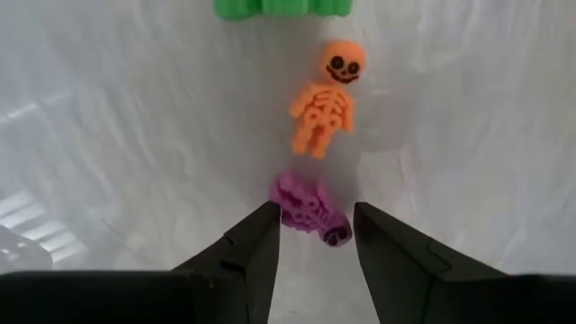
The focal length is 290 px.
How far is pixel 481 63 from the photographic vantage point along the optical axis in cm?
8.9

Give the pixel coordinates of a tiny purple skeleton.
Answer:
(310,209)

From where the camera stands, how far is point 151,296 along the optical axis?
3.5cm

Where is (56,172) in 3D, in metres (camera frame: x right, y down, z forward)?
(-0.071, 0.003, 0.088)

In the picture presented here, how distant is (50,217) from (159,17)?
0.240 ft

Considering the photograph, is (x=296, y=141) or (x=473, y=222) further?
(x=473, y=222)

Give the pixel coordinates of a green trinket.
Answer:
[281,8]

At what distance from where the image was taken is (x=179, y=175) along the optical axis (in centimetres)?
9.3

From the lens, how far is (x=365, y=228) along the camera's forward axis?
0.091 metres

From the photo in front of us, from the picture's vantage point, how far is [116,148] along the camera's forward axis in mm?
87

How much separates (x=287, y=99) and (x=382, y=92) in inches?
1.16

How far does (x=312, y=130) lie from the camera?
8.7 centimetres

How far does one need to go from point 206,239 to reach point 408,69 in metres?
0.087

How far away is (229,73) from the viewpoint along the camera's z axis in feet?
0.269

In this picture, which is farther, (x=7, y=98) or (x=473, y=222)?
(x=473, y=222)

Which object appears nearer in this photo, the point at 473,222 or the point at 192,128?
the point at 192,128

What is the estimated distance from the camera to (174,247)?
0.338ft

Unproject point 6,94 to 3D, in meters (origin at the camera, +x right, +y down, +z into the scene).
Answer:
(-0.076, -0.019, 0.078)

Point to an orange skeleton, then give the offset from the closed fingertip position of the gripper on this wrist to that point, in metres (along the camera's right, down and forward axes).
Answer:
[326,97], offset (0.000, -0.037, -0.026)
